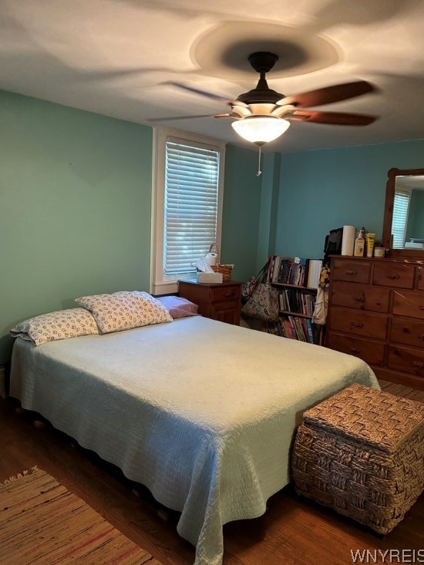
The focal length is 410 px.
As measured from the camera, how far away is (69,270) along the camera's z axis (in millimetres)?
3400

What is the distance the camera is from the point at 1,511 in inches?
79.1

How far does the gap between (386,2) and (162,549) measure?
7.94 ft

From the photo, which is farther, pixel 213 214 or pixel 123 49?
pixel 213 214

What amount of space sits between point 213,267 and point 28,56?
2.47 m

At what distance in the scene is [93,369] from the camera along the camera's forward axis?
7.83 ft

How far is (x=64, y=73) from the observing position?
2461 millimetres

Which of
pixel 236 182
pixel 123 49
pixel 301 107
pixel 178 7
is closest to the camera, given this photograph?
pixel 178 7

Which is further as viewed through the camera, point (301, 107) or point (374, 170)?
point (374, 170)

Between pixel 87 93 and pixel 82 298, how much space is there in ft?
4.97

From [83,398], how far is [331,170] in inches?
140

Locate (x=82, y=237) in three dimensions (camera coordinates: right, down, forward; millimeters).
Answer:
(-1082, -379, 3443)

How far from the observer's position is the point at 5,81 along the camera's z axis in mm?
2660

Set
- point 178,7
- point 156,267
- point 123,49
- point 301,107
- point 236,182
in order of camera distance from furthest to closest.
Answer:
point 236,182 → point 156,267 → point 301,107 → point 123,49 → point 178,7

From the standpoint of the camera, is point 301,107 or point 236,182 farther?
point 236,182

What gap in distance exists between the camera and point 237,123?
7.24ft

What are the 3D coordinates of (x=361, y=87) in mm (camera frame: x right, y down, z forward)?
(916, -1192, 2528)

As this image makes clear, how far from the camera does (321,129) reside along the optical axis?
3618 mm

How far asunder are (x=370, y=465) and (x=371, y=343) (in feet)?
7.22

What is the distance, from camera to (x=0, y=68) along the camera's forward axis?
2.42m

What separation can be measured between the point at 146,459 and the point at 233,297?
2409mm

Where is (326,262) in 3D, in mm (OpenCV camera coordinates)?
(1219, -214, 4425)

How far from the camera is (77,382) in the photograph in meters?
2.40
